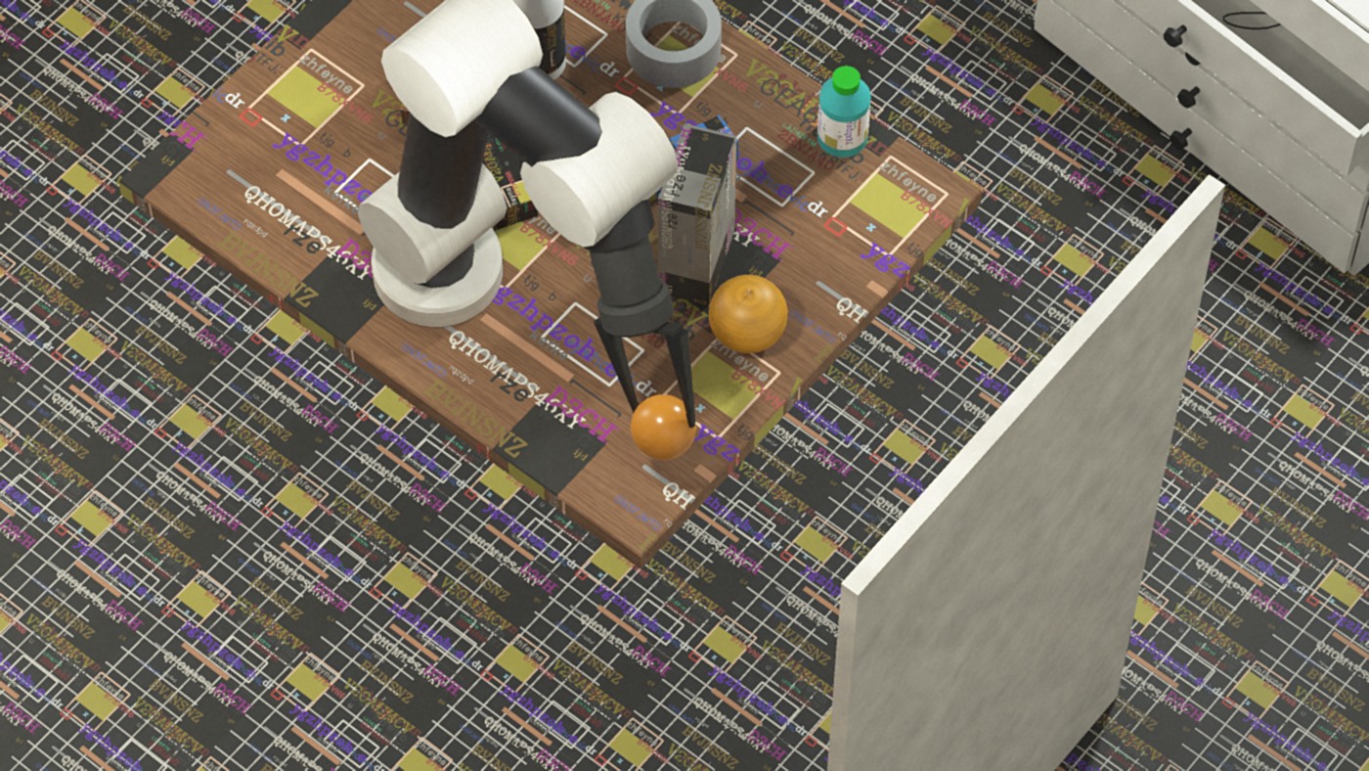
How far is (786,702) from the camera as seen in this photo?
5.09 meters

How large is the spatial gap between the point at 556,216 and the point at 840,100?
47.6 cm

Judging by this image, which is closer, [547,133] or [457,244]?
[547,133]

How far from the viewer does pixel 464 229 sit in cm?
421.7

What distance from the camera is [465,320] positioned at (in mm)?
4318

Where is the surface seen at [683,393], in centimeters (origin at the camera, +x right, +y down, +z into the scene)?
(-0.1, 0.8, 410.2)

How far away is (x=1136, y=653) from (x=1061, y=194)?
704 millimetres

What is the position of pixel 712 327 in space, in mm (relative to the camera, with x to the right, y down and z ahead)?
(30, -62, 4274)

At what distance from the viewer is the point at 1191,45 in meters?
5.22

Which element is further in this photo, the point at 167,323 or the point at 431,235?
the point at 167,323

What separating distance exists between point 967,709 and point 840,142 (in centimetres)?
64.7

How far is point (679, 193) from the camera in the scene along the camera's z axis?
13.739ft

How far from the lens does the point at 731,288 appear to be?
13.972ft

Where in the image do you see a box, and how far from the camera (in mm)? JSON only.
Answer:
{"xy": [697, 213], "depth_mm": 4187}

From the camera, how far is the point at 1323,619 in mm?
5149

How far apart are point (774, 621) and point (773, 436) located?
27.3 centimetres

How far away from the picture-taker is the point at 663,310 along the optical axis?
4063 millimetres

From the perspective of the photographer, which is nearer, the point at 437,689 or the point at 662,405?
the point at 662,405
